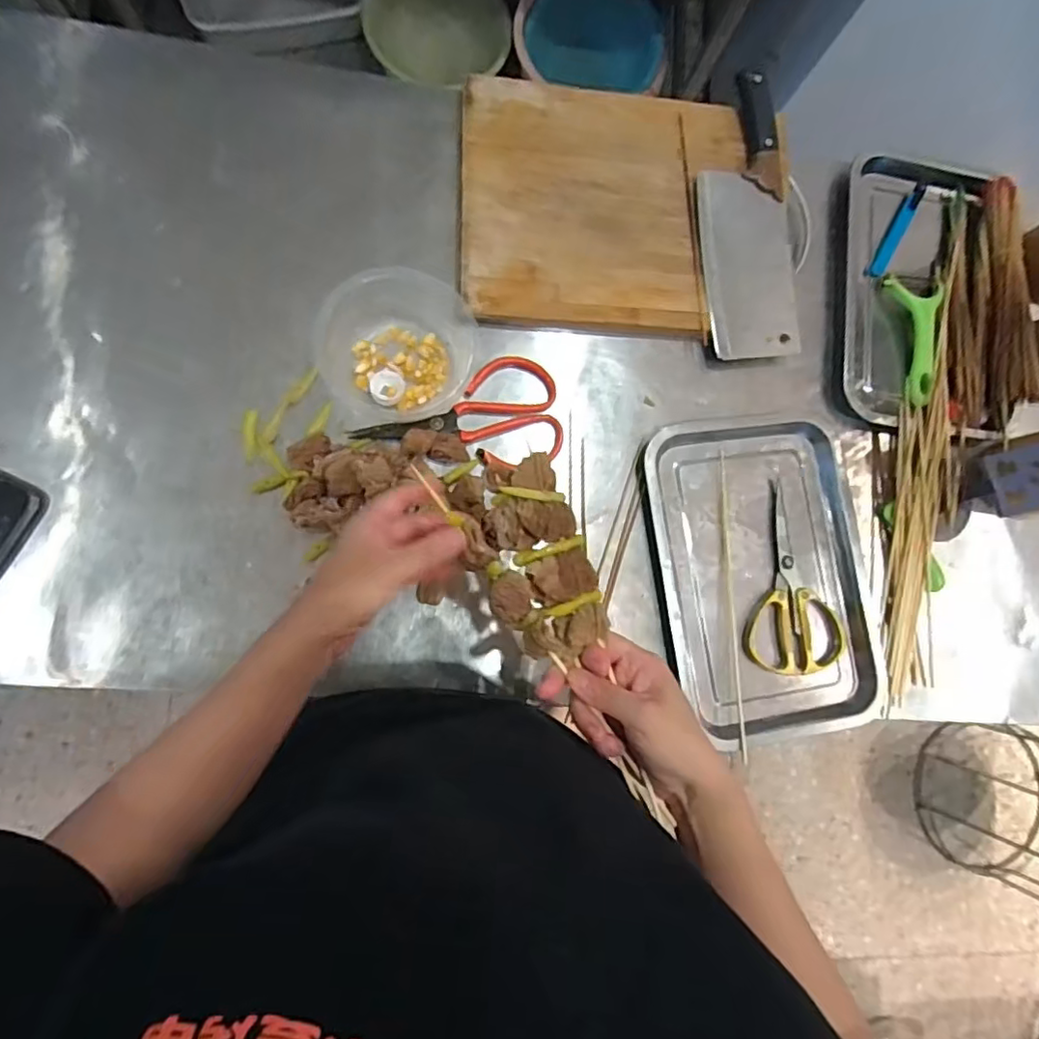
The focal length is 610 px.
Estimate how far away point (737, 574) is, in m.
0.575
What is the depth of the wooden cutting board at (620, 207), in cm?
59.7
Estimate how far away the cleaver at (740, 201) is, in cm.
61.6
